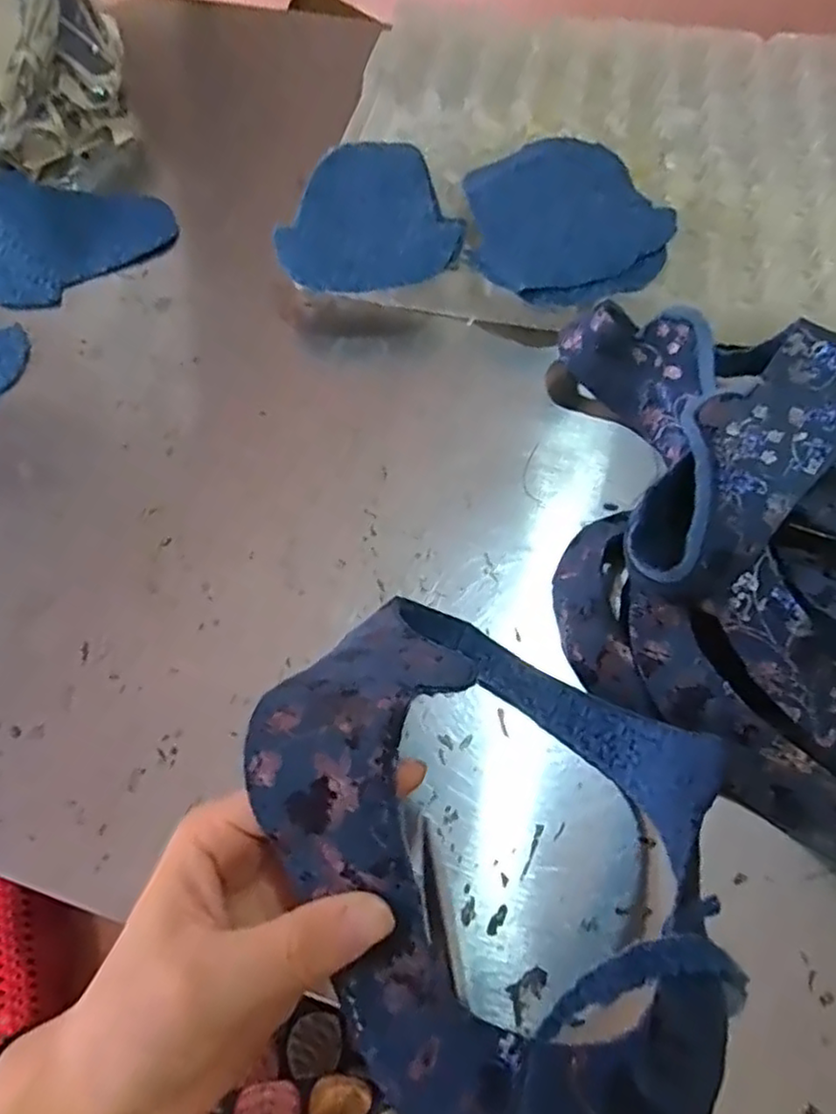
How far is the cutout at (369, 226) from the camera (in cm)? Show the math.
Edges: (273, 233), (464, 233)
Actual size ≈ 14.0 cm
Size in pixels = 464 − 273 = 191 px
Focal length ≈ 660 px
Distance = focal length × actual size / size in pixels = 660 × 14.0 / 191 = 48.4 cm
